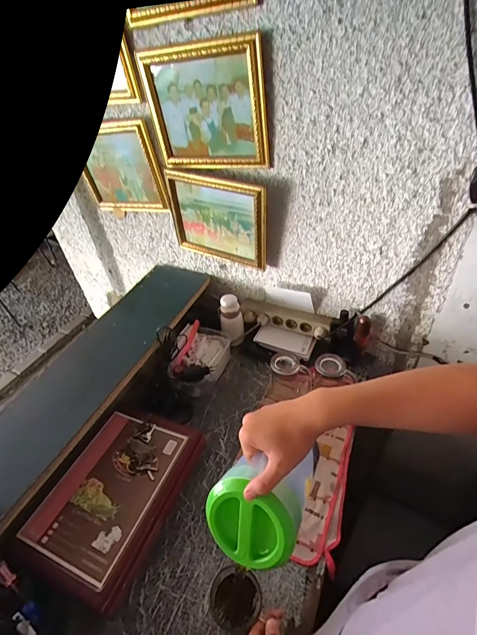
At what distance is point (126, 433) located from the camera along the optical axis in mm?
780

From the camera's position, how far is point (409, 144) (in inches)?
25.57

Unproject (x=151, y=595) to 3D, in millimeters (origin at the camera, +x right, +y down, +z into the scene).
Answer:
(-156, 498, 597)

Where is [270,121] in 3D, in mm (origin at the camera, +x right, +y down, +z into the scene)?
(71, -431, 733)

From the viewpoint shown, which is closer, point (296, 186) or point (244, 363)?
point (296, 186)

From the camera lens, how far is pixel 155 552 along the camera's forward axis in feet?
2.12

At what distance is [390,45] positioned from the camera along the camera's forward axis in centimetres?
60.1

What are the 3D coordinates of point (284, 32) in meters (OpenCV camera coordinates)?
(0.088, -0.552, 0.645)

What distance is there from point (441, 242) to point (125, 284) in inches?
43.32

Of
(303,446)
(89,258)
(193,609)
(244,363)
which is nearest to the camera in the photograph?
(303,446)

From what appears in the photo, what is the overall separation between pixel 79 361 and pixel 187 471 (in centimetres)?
34.9

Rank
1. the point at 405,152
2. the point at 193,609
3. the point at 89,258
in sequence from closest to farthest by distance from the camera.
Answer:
1. the point at 193,609
2. the point at 405,152
3. the point at 89,258

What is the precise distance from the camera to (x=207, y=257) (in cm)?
105.1

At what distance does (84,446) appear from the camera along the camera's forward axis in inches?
27.29

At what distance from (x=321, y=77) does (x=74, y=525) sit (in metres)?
1.00

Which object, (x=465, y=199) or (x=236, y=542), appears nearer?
(x=236, y=542)

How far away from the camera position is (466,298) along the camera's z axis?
30.63 inches

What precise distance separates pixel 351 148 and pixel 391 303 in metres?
0.40

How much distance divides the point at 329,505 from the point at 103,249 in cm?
109.1

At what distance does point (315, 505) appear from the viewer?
2.238 ft

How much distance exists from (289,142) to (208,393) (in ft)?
2.17

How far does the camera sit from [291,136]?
2.414 ft

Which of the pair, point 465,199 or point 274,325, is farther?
point 274,325
